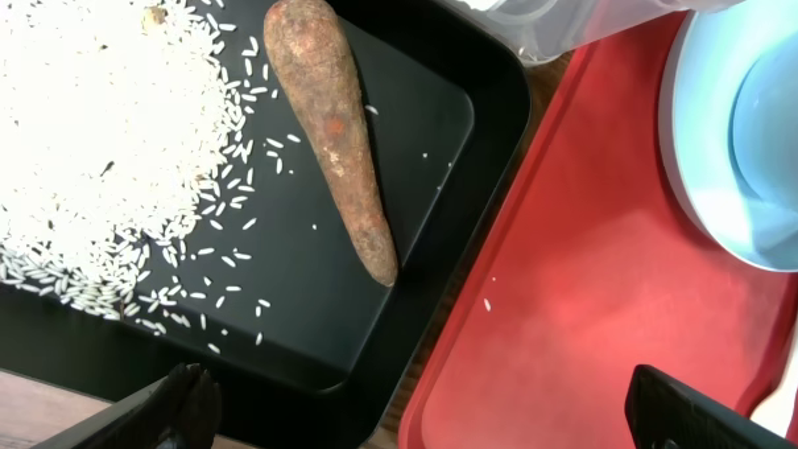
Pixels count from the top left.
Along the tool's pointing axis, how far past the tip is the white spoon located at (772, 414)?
125 mm.
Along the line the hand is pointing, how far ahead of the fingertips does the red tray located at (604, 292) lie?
133 mm.
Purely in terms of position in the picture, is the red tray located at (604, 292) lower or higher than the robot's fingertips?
Higher.
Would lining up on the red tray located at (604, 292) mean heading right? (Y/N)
Y.
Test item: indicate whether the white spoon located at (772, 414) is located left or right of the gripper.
Right.
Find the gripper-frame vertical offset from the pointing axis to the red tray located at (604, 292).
63 mm down.
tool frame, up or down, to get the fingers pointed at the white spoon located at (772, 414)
Down.
